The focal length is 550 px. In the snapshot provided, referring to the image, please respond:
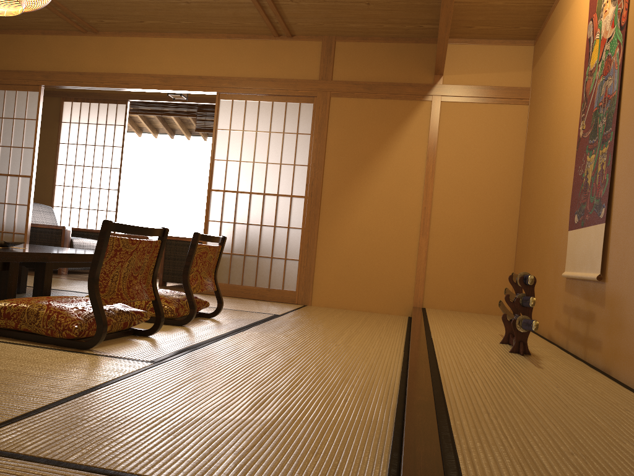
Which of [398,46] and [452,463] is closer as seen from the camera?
[452,463]

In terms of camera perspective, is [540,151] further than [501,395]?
Yes

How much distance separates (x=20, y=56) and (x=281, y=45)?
2.76m

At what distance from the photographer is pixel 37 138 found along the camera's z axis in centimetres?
564

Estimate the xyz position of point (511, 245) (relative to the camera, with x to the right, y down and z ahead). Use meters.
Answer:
(1.68, -0.03, 4.76)

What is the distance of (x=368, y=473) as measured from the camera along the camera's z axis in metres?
1.25

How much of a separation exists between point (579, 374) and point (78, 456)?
1.92m

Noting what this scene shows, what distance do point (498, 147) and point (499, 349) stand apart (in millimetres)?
2574

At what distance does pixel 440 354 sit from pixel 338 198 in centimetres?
280

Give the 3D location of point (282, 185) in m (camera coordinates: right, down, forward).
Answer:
(-0.62, -1.15, 9.87)

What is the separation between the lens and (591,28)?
303 cm

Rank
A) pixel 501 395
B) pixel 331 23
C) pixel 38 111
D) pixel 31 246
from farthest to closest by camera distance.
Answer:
pixel 38 111
pixel 331 23
pixel 31 246
pixel 501 395

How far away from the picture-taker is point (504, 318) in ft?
9.74

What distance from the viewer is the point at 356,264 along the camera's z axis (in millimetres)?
4997

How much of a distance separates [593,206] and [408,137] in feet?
8.03

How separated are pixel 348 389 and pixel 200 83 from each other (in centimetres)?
408

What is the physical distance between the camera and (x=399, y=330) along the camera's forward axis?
3.85 meters

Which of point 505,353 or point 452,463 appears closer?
point 452,463

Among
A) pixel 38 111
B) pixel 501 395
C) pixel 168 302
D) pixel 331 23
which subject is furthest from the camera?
pixel 38 111

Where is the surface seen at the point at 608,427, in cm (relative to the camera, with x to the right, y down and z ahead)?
(79, 48, 148)

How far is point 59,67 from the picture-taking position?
18.3 feet

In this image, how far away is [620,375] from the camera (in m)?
2.19

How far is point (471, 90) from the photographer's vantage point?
4836mm
